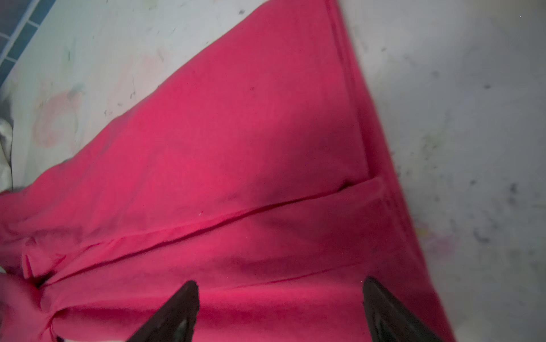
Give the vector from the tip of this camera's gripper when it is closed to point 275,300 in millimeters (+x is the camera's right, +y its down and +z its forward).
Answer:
(0, 26, 33)

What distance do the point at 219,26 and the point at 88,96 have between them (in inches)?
8.76

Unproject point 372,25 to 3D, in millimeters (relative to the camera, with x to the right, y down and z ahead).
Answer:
(58, -86, 116)

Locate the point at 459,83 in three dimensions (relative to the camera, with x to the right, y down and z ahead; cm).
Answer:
(9.3, -4.5, 9.8)

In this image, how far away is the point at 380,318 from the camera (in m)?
0.08

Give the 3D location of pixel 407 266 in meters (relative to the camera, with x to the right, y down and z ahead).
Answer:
(0.066, 0.042, 0.097)

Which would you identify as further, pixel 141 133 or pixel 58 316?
pixel 58 316

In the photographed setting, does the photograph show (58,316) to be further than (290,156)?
Yes

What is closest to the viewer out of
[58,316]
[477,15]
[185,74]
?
[477,15]

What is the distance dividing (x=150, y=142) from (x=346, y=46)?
6.95 inches

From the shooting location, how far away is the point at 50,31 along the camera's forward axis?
315mm

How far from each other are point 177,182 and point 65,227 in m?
0.21

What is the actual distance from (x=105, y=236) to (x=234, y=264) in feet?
0.53

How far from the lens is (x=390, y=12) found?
0.370 feet

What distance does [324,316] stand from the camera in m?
0.12

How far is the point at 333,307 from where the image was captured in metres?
0.11

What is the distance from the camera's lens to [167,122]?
0.17 m

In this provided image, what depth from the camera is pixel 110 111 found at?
0.760 ft

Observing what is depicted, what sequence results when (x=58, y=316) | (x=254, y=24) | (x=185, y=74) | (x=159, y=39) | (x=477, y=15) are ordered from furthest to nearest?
(x=58, y=316), (x=159, y=39), (x=185, y=74), (x=254, y=24), (x=477, y=15)

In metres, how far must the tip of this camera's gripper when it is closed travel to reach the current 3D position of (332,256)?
0.04

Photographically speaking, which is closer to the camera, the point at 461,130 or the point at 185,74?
the point at 461,130

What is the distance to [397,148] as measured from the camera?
4.26 inches

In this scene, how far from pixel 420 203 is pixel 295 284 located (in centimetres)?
8.3

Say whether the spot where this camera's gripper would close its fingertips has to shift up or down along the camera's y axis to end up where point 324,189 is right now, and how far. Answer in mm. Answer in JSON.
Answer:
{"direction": "up", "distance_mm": 44}

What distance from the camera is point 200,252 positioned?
0.15 m

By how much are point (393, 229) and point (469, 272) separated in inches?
1.51

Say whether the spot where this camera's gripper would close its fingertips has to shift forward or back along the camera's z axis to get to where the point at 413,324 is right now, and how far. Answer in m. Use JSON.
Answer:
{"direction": "back", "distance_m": 0.029}
